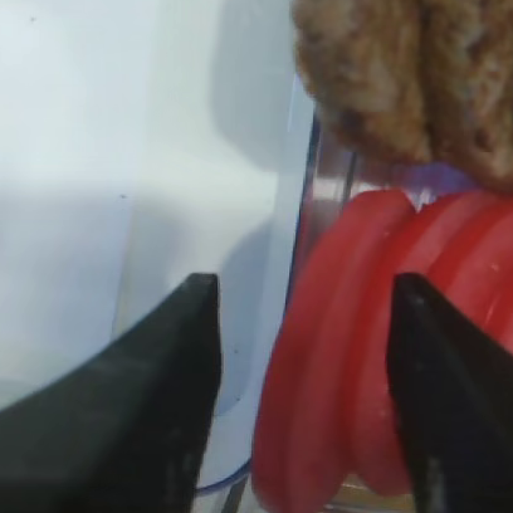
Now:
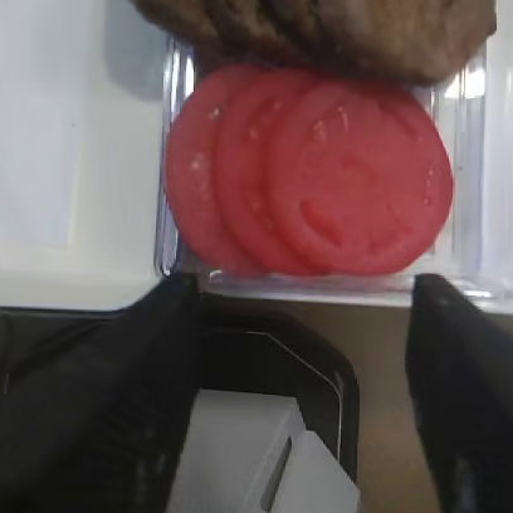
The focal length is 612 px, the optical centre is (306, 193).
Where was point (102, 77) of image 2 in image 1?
[197, 121]
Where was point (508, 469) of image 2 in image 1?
on the gripper
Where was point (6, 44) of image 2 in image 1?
[54, 48]
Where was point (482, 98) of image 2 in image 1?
out of view
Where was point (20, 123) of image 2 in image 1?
[71, 172]
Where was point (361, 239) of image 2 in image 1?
out of view
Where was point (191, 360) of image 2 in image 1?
on the gripper
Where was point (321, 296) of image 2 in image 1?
hidden
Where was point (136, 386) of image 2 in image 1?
on the gripper
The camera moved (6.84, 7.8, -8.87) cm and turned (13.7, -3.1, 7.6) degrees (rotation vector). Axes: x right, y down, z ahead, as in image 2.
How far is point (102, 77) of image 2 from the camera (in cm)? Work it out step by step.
In image 1: (197, 121)
Lens distortion: small
With the camera's turn undone = (197, 121) rotated by (-13.7, 3.1, -7.6) degrees = (232, 280)
Shift in y = 280 - 77 = 203 px
Pixels from centre = 280 - 193 = 87 px
Depth = (focal length * move down - pixels from centre * move ahead) / shift = (612 * 7.8 - 87 * (-8.87)) / 203 = (4773.6 - (-771.69)) / 203 = 5545.29 / 203 = 27.3 cm
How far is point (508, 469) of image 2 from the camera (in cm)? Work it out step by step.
In image 1: it moves with the camera, so can't triangulate
Depth ≈ 6.9 cm
